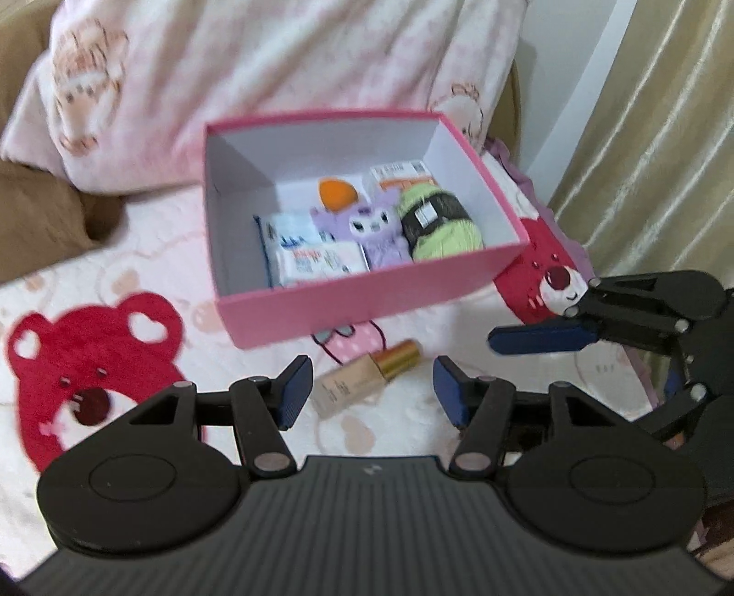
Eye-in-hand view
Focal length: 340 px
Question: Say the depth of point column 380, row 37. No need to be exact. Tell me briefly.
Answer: The camera sees point column 380, row 37 at a depth of 33 cm.

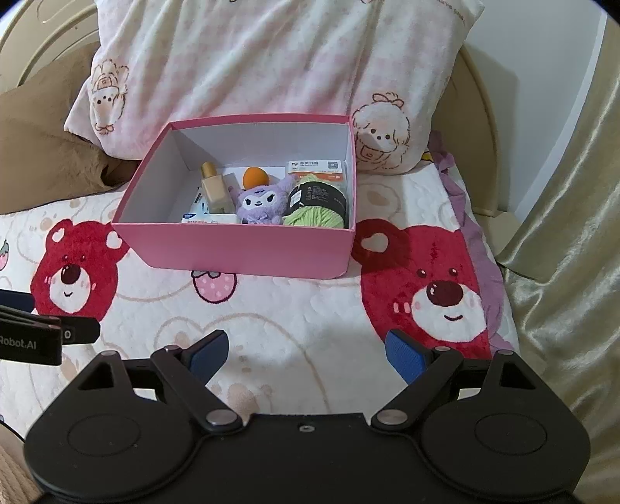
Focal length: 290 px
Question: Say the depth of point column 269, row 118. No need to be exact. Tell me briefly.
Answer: The camera sees point column 269, row 118 at a depth of 38 cm.

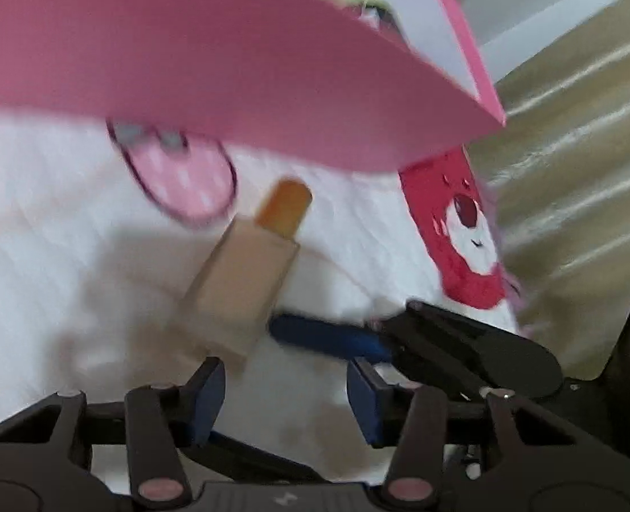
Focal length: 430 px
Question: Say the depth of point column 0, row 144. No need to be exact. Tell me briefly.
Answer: The camera sees point column 0, row 144 at a depth of 13 cm.

